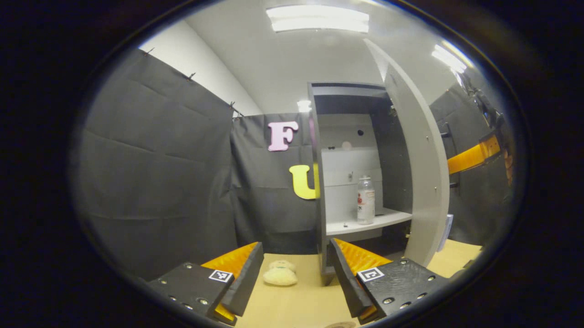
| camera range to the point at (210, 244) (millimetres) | 726 |
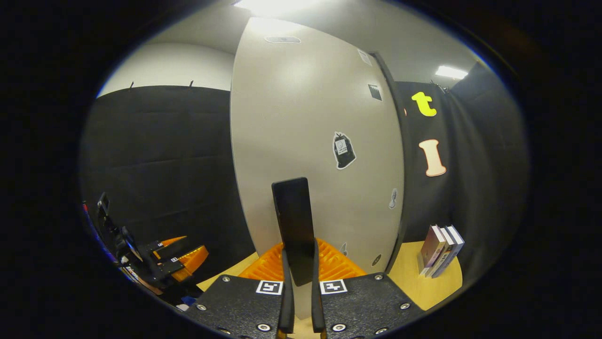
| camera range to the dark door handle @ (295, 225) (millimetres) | 125 |
